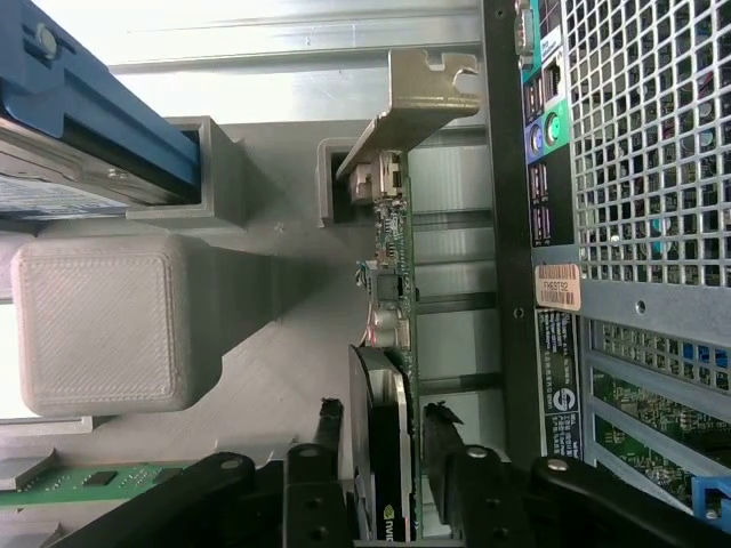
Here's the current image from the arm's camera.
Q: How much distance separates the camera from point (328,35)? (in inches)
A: approximately 8.3 in
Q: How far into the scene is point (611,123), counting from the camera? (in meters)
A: approximately 0.136 m
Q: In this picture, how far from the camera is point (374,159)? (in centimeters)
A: approximately 13.7 cm
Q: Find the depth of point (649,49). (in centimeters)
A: approximately 11.8 cm
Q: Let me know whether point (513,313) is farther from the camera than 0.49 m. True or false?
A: false
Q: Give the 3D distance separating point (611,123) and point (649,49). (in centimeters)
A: approximately 2.2 cm
